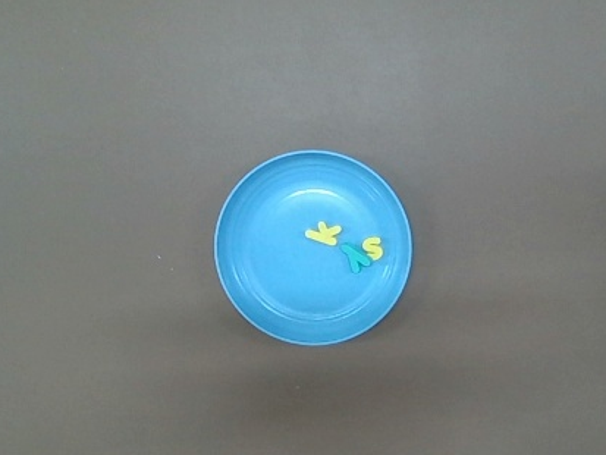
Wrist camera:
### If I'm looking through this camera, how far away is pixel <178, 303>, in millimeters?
607

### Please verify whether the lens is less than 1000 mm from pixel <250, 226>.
Yep.

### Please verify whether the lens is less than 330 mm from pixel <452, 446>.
Nope.

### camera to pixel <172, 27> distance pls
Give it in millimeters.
582

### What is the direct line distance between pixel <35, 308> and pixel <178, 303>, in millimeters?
153

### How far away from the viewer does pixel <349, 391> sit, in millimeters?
603

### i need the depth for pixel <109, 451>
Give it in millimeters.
628

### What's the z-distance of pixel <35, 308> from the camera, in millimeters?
618

